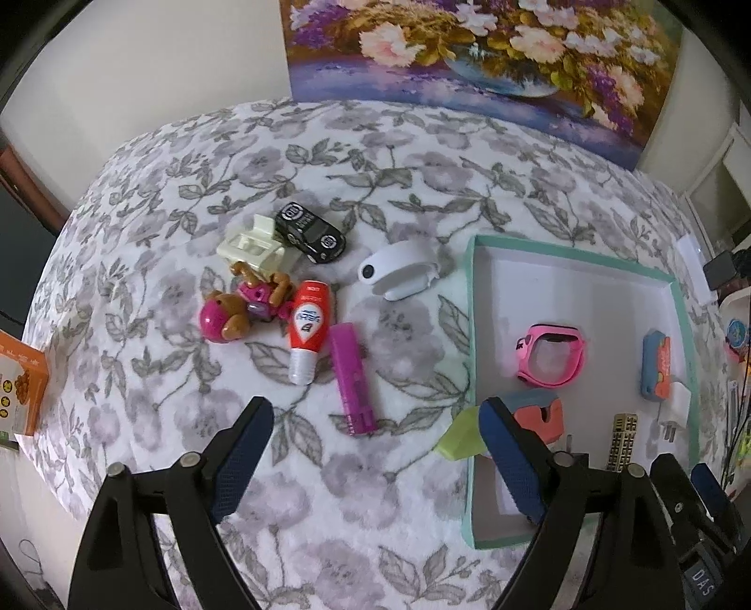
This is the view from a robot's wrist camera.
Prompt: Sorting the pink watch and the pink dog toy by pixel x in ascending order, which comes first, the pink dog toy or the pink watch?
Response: the pink dog toy

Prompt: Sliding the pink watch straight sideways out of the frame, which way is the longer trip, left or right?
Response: left

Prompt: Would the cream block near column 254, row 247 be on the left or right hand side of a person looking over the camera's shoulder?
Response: left

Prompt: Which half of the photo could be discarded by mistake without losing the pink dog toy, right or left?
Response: right

